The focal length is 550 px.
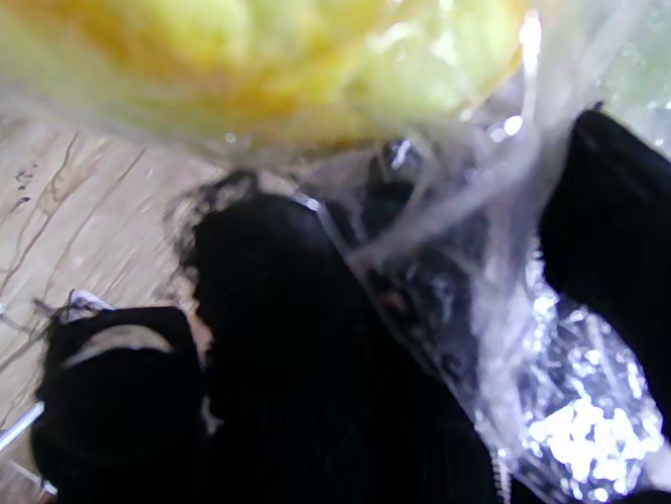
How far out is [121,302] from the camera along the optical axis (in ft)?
1.100

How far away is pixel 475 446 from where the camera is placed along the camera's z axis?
8.4cm

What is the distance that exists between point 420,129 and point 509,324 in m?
0.034

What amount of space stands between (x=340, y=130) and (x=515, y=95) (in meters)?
0.027

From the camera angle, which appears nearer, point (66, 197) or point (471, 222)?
point (471, 222)

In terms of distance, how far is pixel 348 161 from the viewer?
87 millimetres

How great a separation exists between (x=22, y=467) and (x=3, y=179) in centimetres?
26.3

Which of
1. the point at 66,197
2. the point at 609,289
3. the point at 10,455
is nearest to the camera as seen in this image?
the point at 609,289

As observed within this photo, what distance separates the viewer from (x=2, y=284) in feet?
0.695

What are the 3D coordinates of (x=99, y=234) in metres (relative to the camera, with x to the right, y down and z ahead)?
(-0.104, -0.007, 0.256)

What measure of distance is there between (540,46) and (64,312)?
25.4cm

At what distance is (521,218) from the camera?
8.7cm

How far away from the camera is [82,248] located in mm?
251

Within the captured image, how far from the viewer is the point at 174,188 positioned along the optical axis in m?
0.298

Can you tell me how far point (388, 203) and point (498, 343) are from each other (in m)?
0.029

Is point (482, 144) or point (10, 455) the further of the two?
point (10, 455)

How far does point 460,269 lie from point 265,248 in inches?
1.23

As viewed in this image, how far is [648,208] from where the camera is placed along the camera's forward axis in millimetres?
72

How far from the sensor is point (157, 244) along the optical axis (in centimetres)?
32.9

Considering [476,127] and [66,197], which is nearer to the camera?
[476,127]

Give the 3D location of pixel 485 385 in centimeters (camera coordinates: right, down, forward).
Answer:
(2.5, 2.2, 8.8)

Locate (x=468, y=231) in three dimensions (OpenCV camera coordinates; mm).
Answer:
(21, -3, 87)

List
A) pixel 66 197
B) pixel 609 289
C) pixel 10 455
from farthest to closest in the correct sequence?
pixel 10 455 → pixel 66 197 → pixel 609 289
